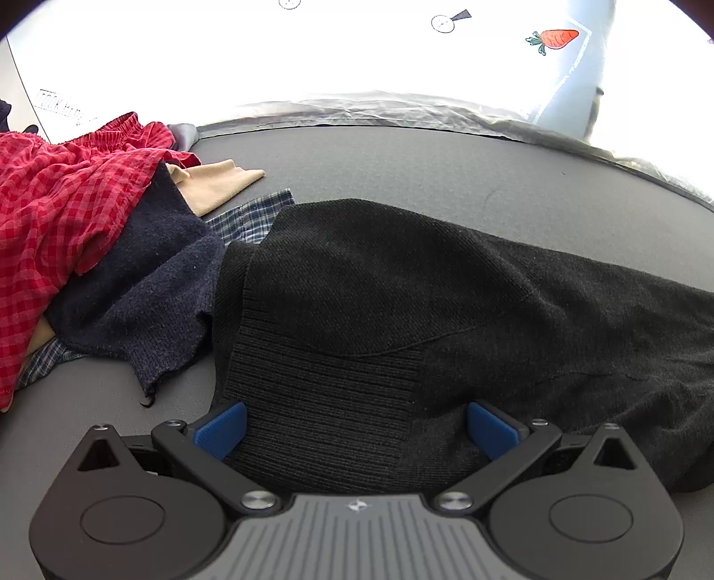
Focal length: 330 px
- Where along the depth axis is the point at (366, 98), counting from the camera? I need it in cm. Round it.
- approx. 38 cm
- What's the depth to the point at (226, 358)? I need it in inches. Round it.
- approx. 6 in
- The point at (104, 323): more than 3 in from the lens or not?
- yes
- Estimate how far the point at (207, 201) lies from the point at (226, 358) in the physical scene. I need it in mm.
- approx. 183 mm
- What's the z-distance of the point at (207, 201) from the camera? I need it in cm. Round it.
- approx. 27 cm
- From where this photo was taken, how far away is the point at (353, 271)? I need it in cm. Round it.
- approx. 17 cm
